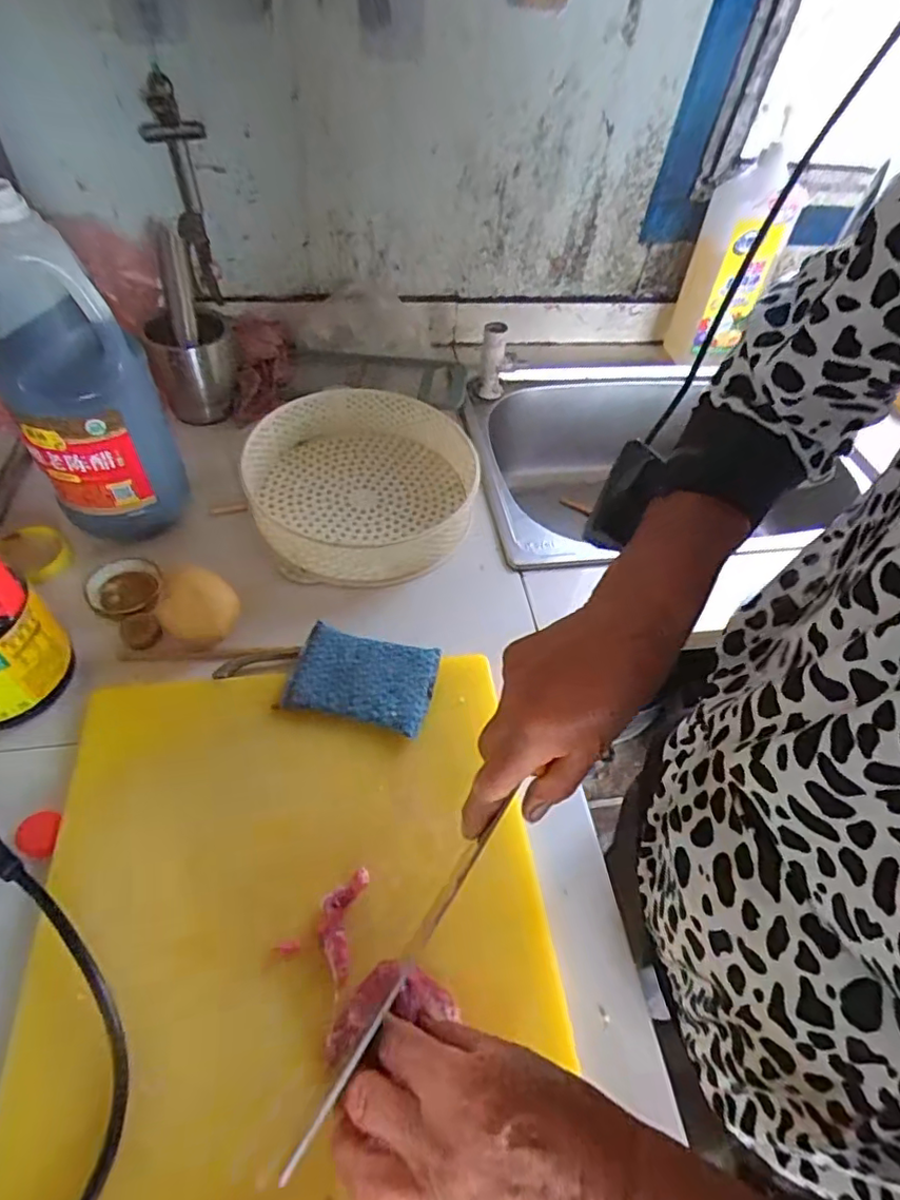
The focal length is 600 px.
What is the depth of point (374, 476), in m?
0.61
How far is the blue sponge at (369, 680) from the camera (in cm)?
50.3
